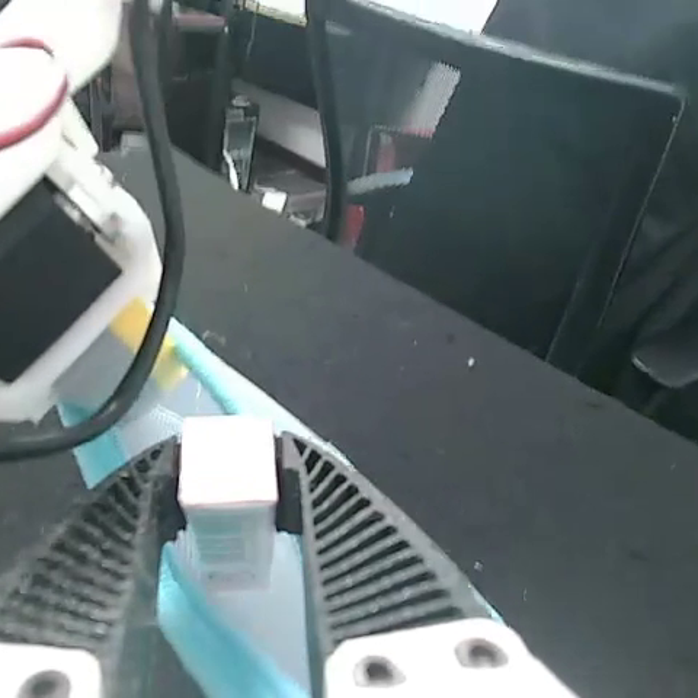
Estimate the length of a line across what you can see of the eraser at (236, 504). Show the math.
Physical size ≈ 1.7 cm
Edge pixels: (179, 504), (277, 504)
Size in pixels = 277 - 179 = 98 px
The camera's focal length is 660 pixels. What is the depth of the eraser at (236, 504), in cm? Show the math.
Depth = focal length × physical size / size in pixels = 660 × 1.7 / 98 = 11.4 cm
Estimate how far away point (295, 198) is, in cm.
223.8
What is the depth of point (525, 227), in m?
0.663
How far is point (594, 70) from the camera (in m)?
0.549
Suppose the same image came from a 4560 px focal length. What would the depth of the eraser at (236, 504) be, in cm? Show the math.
Depth = focal length × physical size / size in pixels = 4560 × 1.7 / 98 = 79.1 cm
